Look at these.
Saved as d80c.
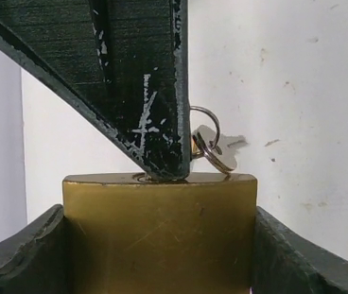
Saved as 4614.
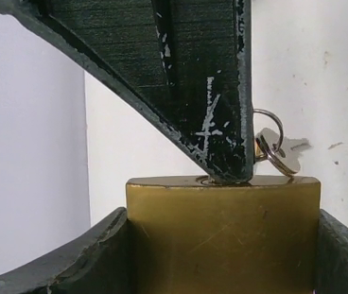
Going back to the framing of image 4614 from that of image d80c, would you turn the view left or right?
left
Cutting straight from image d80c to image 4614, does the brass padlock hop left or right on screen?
right
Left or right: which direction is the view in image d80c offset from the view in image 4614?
right
